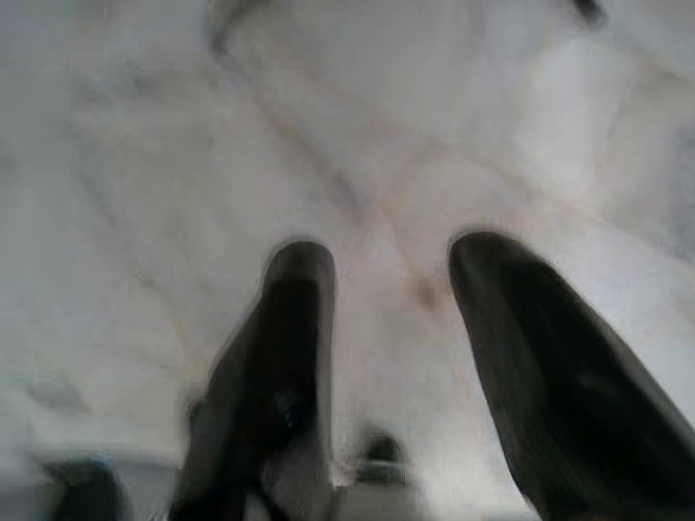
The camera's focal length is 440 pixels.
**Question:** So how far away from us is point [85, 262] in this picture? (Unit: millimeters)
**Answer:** The depth is 786 mm.

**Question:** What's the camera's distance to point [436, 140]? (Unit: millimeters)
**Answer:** I'd estimate 692 mm.

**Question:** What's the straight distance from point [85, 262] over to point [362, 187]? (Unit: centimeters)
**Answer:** ~51.8 cm

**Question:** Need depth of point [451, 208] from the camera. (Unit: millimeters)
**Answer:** Roughly 668 mm from the viewpoint.

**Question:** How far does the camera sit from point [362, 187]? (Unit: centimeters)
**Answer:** It's 69.3 cm away.

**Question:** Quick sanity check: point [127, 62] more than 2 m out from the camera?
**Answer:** No

